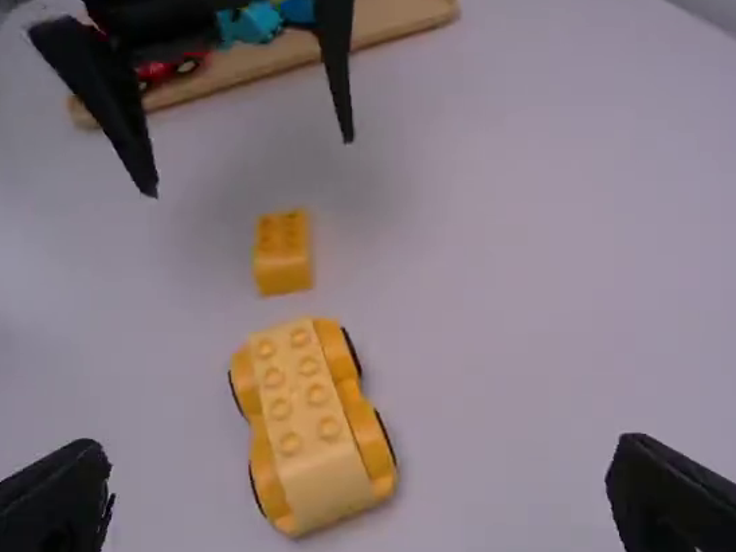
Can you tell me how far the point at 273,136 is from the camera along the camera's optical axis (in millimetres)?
416

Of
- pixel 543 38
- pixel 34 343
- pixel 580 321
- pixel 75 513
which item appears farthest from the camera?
pixel 543 38

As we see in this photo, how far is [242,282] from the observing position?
1.051 feet

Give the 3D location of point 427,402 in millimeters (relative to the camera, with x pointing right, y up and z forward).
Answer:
(29, -61, 255)

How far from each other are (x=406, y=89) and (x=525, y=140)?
0.382 feet

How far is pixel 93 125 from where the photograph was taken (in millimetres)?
460

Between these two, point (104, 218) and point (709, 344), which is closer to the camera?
point (709, 344)

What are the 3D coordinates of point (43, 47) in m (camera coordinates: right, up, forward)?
(-0.129, 0.091, 0.205)

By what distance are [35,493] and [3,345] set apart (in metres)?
0.295

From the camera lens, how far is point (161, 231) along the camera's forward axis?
35.9 cm

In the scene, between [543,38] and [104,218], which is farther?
[543,38]

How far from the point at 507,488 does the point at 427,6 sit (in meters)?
0.465

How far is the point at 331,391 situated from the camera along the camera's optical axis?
0.718 ft

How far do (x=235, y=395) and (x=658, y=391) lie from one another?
0.195 metres

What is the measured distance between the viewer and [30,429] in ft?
0.893

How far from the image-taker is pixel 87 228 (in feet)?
1.218

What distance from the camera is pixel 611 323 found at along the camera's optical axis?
27.1 cm

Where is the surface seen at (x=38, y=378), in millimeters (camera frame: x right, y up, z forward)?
(-187, -58, 293)

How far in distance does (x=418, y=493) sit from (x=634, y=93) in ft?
1.096

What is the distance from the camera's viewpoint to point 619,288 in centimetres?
28.4

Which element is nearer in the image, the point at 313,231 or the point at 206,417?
the point at 206,417

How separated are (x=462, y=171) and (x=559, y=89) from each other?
0.400 ft

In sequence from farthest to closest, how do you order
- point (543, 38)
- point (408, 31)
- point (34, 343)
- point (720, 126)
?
point (408, 31)
point (543, 38)
point (720, 126)
point (34, 343)
